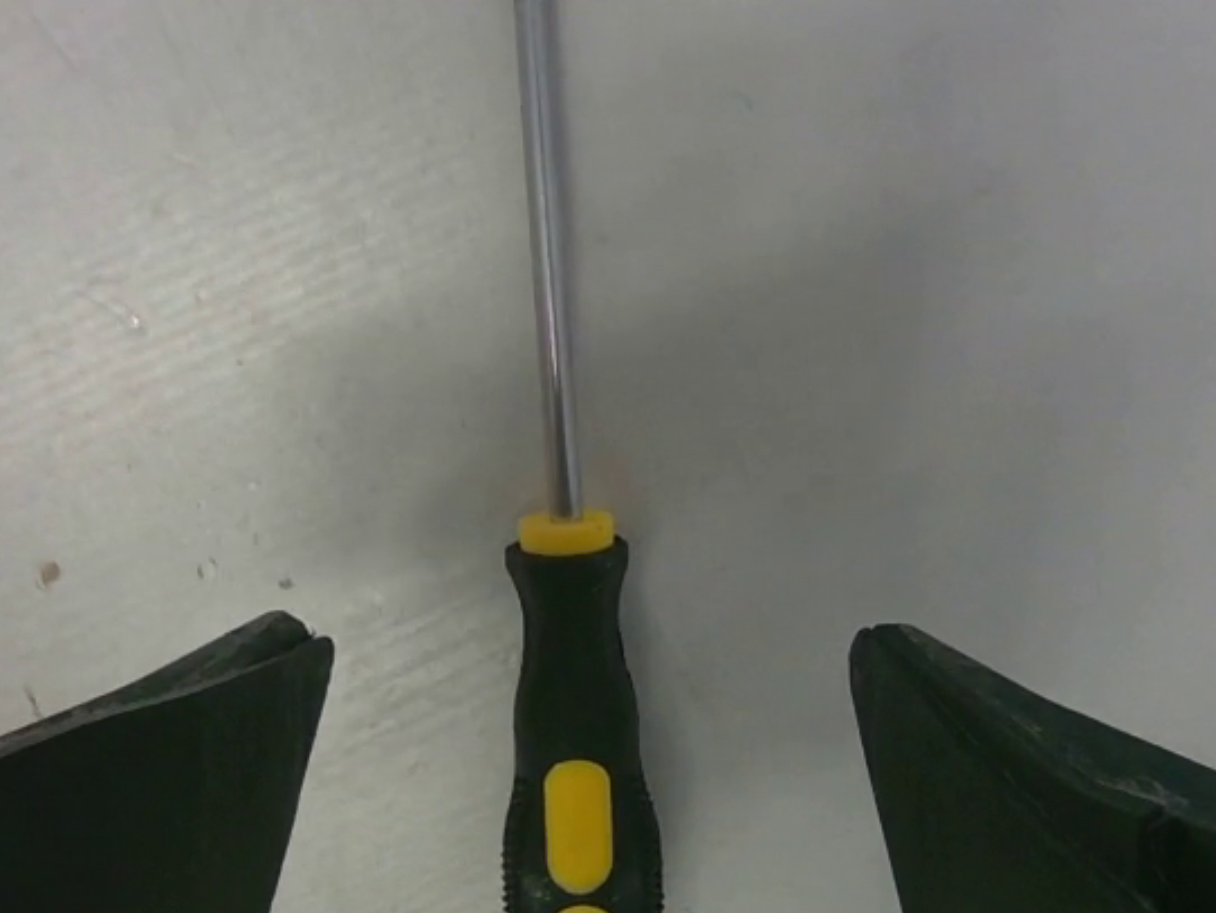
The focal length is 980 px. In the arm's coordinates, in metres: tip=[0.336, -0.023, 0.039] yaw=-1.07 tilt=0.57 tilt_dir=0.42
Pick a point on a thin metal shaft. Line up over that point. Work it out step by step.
Thin metal shaft: pixel (553, 420)
Where the gripper would land: (578, 577)
Offset right in the picture ~ -0.004 m
Offset up in the picture ~ 0.025 m
Picture right, in the arm's axes = (cos(yaw), sin(yaw)) = (cos(-1.07), sin(-1.07)) = (0.480, -0.877)
Picture up, in the arm's axes = (-sin(yaw), cos(yaw)) = (0.877, 0.480)
Move = offset right * picture right + offset up * picture up = -0.004 * (0.480, -0.877) + 0.025 * (0.877, 0.480) = (0.020, 0.016) m
Goal = tip + move = (0.336, -0.023) + (0.020, 0.016) = (0.356, -0.007) m
Length of the move = sqrt(0.020**2 + 0.016**2) = 0.026 m
Lined up to begin with (within 0.02 m)? 0.026 >= 0.02, so no
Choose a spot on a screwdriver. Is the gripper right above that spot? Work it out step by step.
Screwdriver: pixel (579, 822)
Where the gripper would land: (578, 577)
Offset right in the picture ~ 0.000 m
Offset up in the picture ~ -0.042 m
Picture right, in the arm's axes = (cos(yaw), sin(yaw)) = (cos(-1.07), sin(-1.07)) = (0.480, -0.877)
Picture up, in the arm's axes = (-sin(yaw), cos(yaw)) = (0.877, 0.480)
Move = offset right * picture right + offset up * picture up = 0.000 * (0.480, -0.877) + (-0.042) * (0.877, 0.480) = (-0.037, -0.020) m
Goal = tip + move = (0.336, -0.023) + (-0.037, -0.020) = (0.299, -0.043) m
Length of the move = sqrt((-0.037)**2 + (-0.020)**2) = 0.042 m
Lined up (within 0.02 m)? 0.042 >= 0.02, so no
